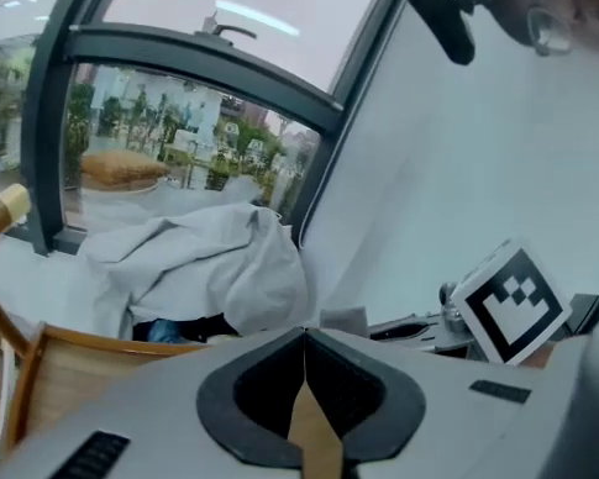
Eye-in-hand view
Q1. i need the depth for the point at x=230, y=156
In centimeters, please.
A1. I'd estimate 61.9 cm.

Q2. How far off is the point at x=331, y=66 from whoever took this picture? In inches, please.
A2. Somewhere near 17.5 in.

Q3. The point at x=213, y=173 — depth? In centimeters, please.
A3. 64.0 cm or so.

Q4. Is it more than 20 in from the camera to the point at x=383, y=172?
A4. No

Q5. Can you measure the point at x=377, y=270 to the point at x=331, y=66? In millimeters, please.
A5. It's about 653 mm.

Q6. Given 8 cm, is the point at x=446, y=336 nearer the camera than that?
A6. No

